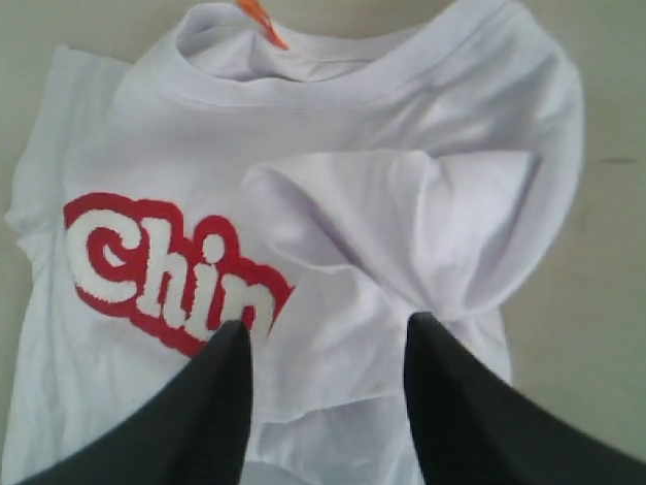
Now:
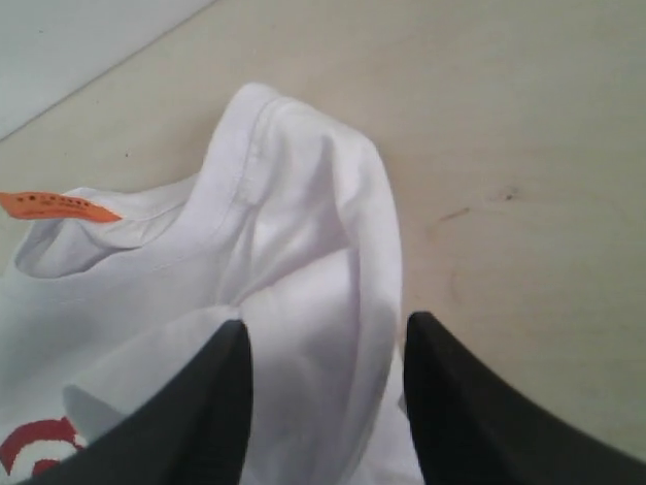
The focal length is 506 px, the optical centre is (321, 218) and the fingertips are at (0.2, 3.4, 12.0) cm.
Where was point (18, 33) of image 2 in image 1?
out of view
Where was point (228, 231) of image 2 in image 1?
[392, 100]
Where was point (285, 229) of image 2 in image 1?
[456, 118]
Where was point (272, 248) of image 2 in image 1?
[438, 129]
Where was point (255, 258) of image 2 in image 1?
[416, 132]
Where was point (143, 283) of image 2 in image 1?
[296, 114]
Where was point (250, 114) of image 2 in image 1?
[492, 5]
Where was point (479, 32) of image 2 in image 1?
out of view
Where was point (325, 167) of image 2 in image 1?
[532, 78]
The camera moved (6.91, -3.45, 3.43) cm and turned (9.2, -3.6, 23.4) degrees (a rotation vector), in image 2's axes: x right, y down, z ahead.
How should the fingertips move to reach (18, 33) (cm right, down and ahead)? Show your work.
Match in image 1: out of view, so can't triangulate
Estimated depth ≈ 24.1 cm
Right of the camera ≈ -14.3 cm
Down from the camera ≈ -8.7 cm
From the fingertips = (right, down, depth) − fingertips = (-14.3, -8.7, 24.1) − (0.2, 3.4, 12.0) = (-14.5, -12.1, 12.1) cm
Between the fingers? no
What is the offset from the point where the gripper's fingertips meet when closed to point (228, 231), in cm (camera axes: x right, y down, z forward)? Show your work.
Match in image 1: (392, 100)
Lens distortion: small
Without the rotation = (392, 100) rotated by (-9.2, 3.6, -23.4) degrees = (386, 156)
Parallax in x = 386 − 228 = 158 px
Pixels from centre = 386 − 321 = 65 px
Depth = (focal length × move right − pixels from centre × move ahead) ÷ parallax = (506 × 6.91 − 65 × 3.43) ÷ 158 = (3496.46 − 222.95) ÷ 158 = 3273.51 ÷ 158 = 20.7 cm
Right of the camera = (x − centre x) × depth ÷ focal length = (228 − 321) × 20.7 ÷ 506 = -3.8 cm
Down from the camera = (y − centre y) × depth ÷ focal length = (231 − 218) × 20.7 ÷ 506 = 0.5 cm
From the fingertips = (right, down, depth) − fingertips = (-3.8, 0.5, 20.7) − (0.2, 3.4, 12.0) = (-4.0, -2.9, 8.7) cm
Between the fingers? no
